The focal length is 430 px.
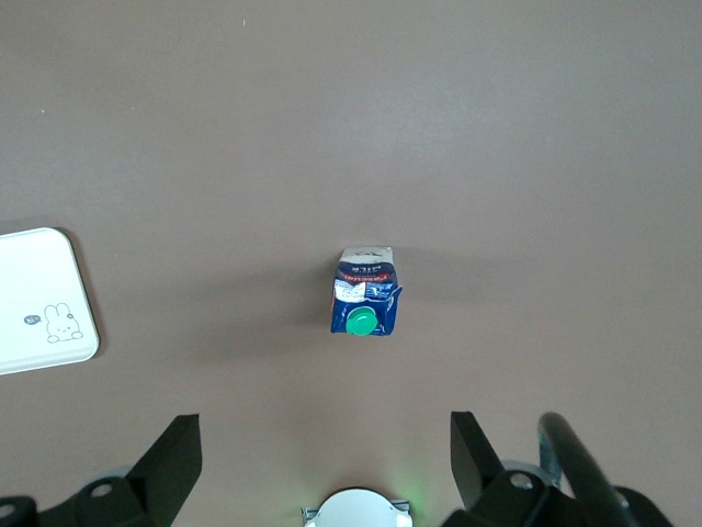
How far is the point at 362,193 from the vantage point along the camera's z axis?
633 mm

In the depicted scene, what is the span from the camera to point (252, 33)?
0.59 metres

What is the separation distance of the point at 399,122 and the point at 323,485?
0.61 m

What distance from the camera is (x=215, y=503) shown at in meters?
0.74

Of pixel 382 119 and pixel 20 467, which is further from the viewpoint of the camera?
pixel 20 467

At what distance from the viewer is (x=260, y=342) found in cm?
68.1

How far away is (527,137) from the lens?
2.009ft

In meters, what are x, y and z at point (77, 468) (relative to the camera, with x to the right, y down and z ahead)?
(-0.482, 0.354, 0.733)

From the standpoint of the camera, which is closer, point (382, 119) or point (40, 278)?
point (382, 119)

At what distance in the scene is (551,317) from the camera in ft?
2.17

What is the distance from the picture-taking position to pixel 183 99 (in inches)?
24.13

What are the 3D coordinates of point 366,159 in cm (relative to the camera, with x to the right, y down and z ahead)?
(2.0, -15.5, 62.4)

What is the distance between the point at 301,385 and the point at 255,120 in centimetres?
42.0

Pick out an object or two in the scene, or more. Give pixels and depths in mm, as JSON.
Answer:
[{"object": "milk", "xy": [366, 291], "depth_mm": 457}]

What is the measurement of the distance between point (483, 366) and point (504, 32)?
495mm

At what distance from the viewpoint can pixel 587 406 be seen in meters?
0.69

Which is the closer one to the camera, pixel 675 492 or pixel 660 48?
pixel 660 48

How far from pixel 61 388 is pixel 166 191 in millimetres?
384
